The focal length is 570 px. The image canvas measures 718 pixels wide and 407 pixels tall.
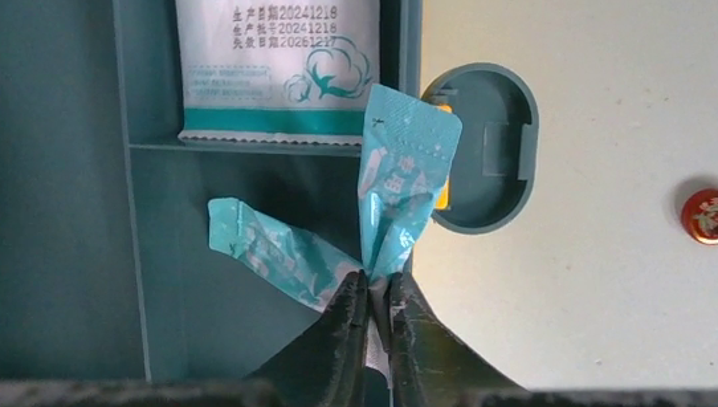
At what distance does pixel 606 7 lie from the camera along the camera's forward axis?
0.25 metres

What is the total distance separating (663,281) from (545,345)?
0.07 metres

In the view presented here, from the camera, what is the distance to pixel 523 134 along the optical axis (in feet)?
0.86

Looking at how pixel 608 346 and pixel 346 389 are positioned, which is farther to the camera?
pixel 608 346

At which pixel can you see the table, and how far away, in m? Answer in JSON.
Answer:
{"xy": [681, 52], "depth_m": 0.246}

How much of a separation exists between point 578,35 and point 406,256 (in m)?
0.17

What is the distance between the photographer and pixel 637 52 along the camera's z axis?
0.25 metres

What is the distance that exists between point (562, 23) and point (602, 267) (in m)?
0.12

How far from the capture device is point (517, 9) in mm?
252

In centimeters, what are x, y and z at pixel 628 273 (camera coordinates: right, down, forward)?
(13.2, 3.4, 27.2)

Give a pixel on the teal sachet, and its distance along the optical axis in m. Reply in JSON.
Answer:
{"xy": [403, 179], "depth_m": 0.129}

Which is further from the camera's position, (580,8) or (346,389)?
(580,8)

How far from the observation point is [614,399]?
0.107 feet

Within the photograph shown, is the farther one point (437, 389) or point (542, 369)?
point (542, 369)

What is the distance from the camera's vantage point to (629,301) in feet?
0.90

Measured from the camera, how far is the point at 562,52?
0.25m

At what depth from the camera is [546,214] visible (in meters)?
0.27

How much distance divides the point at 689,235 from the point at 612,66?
3.51 inches

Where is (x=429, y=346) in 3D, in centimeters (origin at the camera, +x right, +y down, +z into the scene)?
(1.2, 2.4, 9.3)
